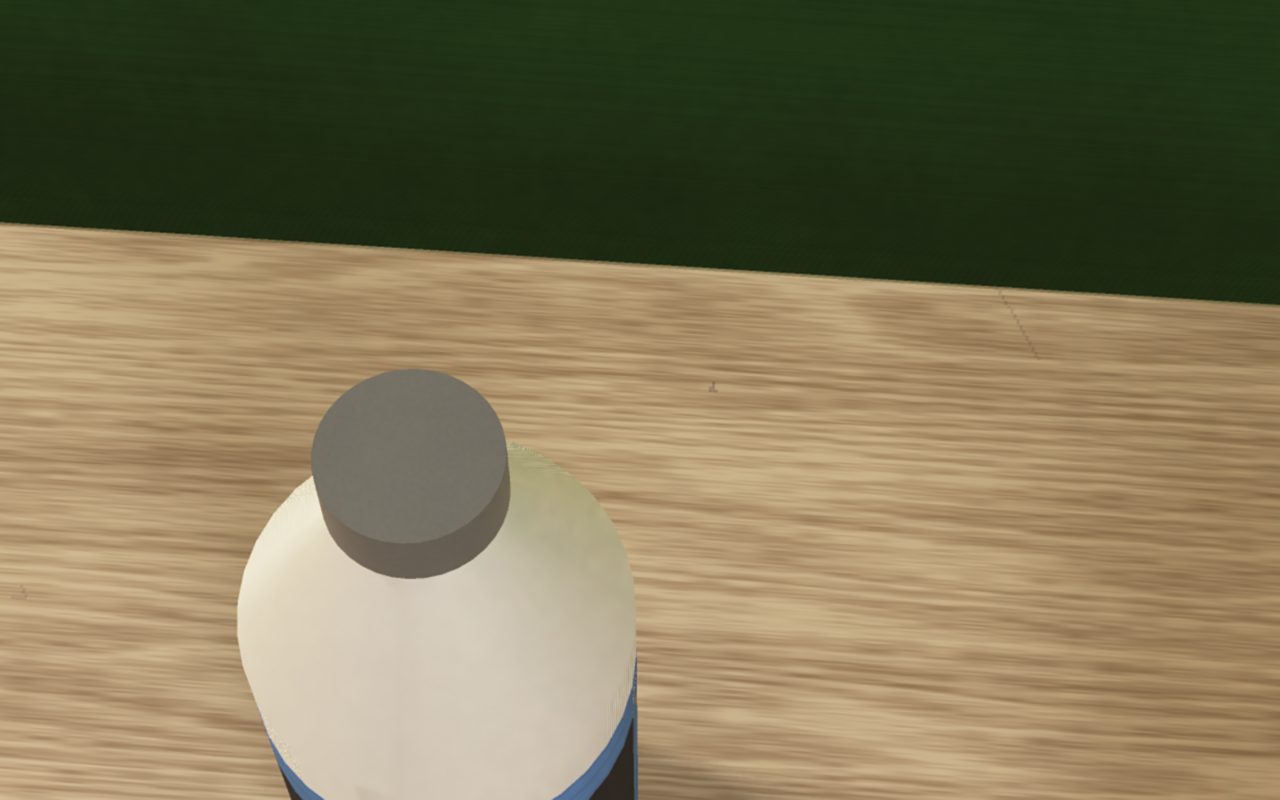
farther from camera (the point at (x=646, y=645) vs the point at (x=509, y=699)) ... the point at (x=646, y=645)
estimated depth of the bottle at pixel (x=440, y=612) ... 41 cm
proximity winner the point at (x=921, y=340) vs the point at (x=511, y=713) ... the point at (x=511, y=713)
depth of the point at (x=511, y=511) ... 41 cm
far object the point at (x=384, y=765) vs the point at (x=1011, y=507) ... the point at (x=1011, y=507)
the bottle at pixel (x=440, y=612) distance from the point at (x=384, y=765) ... 3 cm
